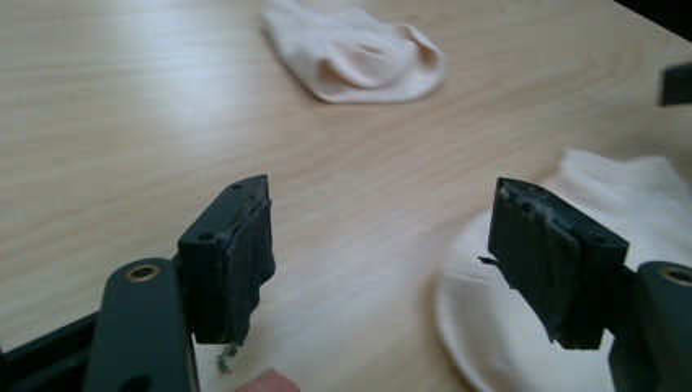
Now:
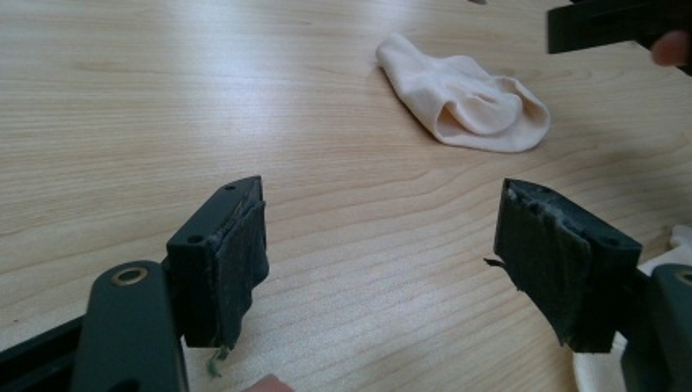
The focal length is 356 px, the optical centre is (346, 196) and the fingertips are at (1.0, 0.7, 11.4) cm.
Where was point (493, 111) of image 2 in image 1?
[380, 62]
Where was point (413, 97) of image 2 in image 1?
[293, 59]
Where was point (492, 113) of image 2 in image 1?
[378, 64]
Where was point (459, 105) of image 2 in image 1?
[341, 61]
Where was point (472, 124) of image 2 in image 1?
[358, 79]
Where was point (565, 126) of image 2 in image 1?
[468, 66]
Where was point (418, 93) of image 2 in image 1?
[297, 55]
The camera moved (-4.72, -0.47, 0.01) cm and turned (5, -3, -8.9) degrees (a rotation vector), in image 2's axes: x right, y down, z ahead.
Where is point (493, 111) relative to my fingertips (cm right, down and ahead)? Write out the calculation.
In image 1: (380, 62)
Lens distortion: small
Without the rotation = (380, 62) rotated by (-5, 3, 8.9) degrees = (415, 104)
Parallax in x = 415 - 493 = -78 px
Pixels from centre = 415 - 346 = 69 px
Depth = (focal length * move right - pixels from centre * move ahead) / parallax = (356 * (-4.72) - 69 * 0.01) / (-78) = (-1680.32 - 0.69) / (-78) = -1681.01 / (-78) = 21.6 cm
Right of the camera = (x - centre x) * depth / focal length = (493 - 346) * 21.6 / 356 = 8.9 cm
Down from the camera = (y - centre y) * depth / focal length = (111 - 196) * 21.6 / 356 = -5.2 cm
Offset = (right, down, depth) - fingertips = (8.9, -5.2, 21.6) - (1.0, 0.7, 11.4) = (7.9, -5.9, 10.2) cm
Between the fingers? no
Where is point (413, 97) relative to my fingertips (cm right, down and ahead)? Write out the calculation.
In image 1: (293, 59)
Lens distortion: small
Without the rotation = (293, 59) rotated by (-5, 3, 8.9) degrees = (332, 89)
Parallax in x = 332 - 413 = -81 px
Pixels from centre = 332 - 346 = -14 px
Depth = (focal length * move right - pixels from centre * move ahead) / parallax = (356 * (-4.72) - (-14) * 0.01) / (-81) = (-1680.32 - (-0.14)) / (-81) = -1680.18 / (-81) = 20.7 cm
Right of the camera = (x - centre x) * depth / focal length = (413 - 346) * 20.7 / 356 = 3.9 cm
Down from the camera = (y - centre y) * depth / focal length = (97 - 196) * 20.7 / 356 = -5.8 cm
Offset = (right, down, depth) - fingertips = (3.9, -5.8, 20.7) - (1.0, 0.7, 11.4) = (2.9, -6.5, 9.3) cm
Between the fingers? no
